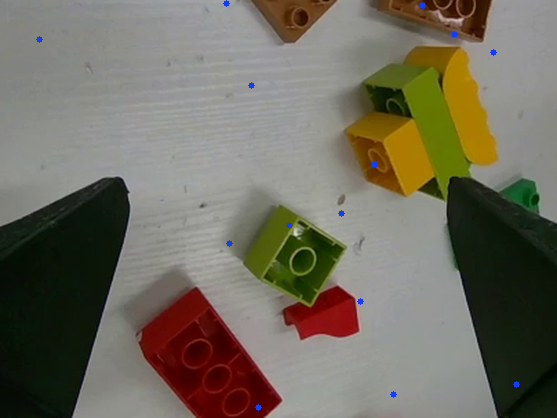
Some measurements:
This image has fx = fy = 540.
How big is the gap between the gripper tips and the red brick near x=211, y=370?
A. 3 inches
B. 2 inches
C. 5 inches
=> C
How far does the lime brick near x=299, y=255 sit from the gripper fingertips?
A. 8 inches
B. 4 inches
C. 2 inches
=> B
